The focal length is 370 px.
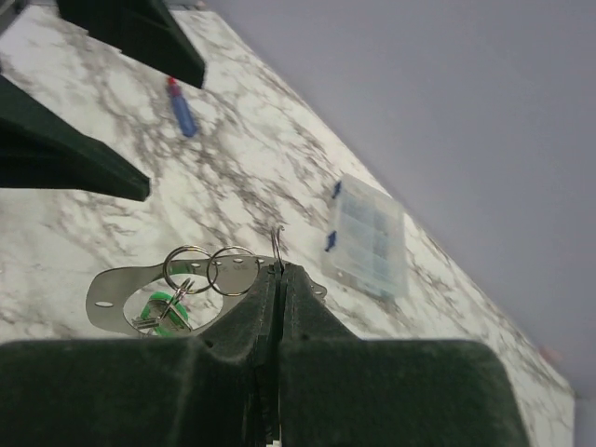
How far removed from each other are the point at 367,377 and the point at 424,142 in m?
0.721

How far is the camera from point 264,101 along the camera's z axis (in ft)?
2.380

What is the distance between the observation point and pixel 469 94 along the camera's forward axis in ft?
2.010

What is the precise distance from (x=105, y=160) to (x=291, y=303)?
99 millimetres

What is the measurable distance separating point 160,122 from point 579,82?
62.1 centimetres

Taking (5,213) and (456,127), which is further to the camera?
(456,127)

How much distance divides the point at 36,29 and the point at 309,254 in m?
0.525

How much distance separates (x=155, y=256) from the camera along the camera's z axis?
429 mm

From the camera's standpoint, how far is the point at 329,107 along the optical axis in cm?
77.9

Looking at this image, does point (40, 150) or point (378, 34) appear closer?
point (40, 150)

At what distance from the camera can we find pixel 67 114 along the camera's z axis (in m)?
0.478

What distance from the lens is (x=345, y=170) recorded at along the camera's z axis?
0.730 meters

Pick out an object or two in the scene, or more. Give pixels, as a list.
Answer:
- keys (171, 316)

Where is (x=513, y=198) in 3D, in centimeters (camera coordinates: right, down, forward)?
(37.6, -4.8, 63.9)

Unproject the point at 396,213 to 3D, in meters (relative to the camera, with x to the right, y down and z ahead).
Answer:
(0.172, -0.022, 0.658)

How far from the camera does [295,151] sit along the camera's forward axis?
68.3 centimetres

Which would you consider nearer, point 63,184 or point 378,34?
point 63,184

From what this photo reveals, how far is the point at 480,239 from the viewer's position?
70.5cm
